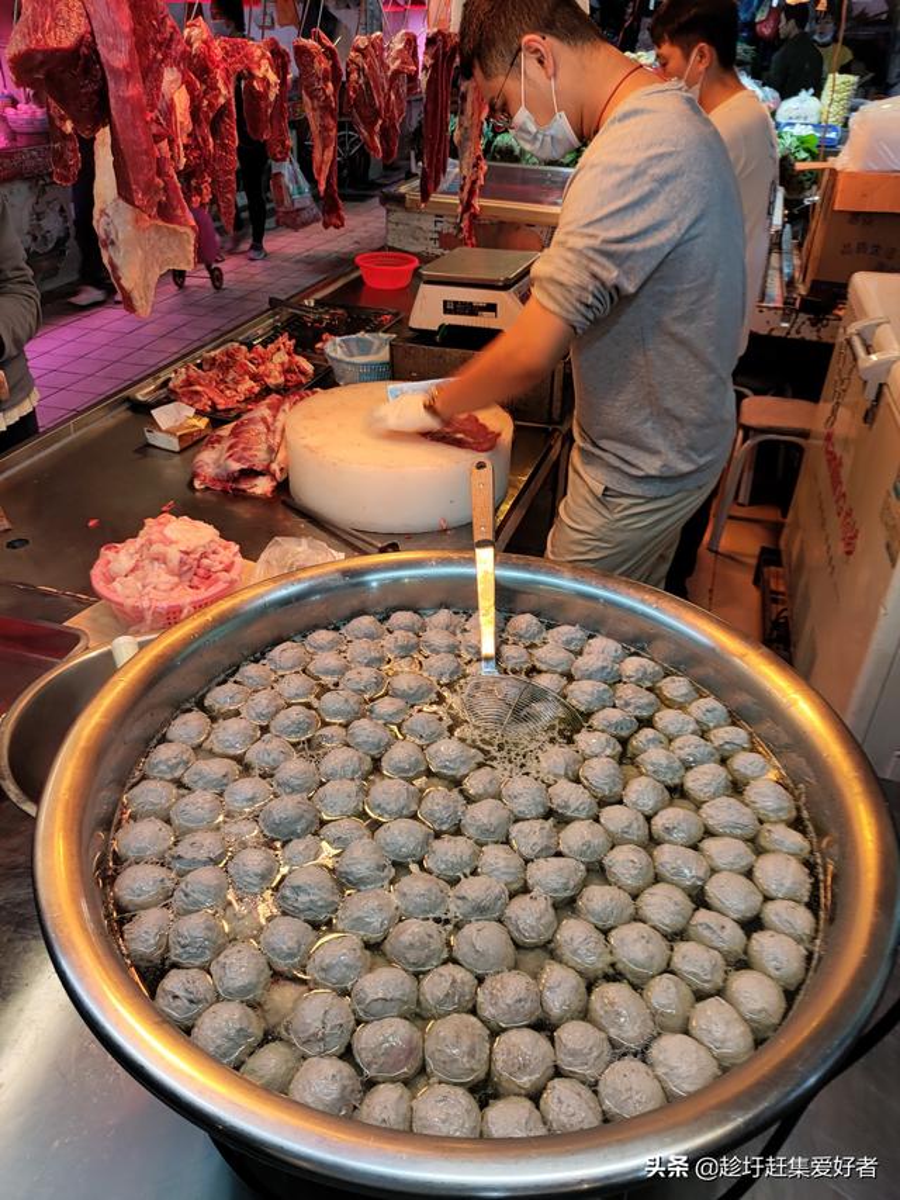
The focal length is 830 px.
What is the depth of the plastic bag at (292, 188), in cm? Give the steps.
Edges: (280, 162), (302, 228)
True size ≈ 34.6 cm
Size in pixels = sqrt((302 - 280)^2 + (228 - 162)^2) = 70 px
Depth = focal length * true size / size in pixels = 830 * 34.6 / 70 = 410.3 cm
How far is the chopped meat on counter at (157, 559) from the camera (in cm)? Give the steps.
Edges: (93, 566), (243, 566)
True size ≈ 35.3 cm
Size in pixels = 243 - 93 = 150 px
Depth = focal length * true size / size in pixels = 830 * 35.3 / 150 = 195.3 cm
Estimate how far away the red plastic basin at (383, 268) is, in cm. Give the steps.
Edges: (355, 264), (419, 264)
True size ≈ 31.2 cm
Size in pixels = 419 - 355 = 64 px
Depth = focal length * true size / size in pixels = 830 * 31.2 / 64 = 404.6 cm
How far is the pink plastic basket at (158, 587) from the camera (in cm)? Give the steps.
Edges: (97, 597), (239, 548)
True size ≈ 33.7 cm
Size in pixels = sqrt((239 - 97)^2 + (597 - 548)^2) = 150 px
Depth = focal length * true size / size in pixels = 830 * 33.7 / 150 = 186.5 cm
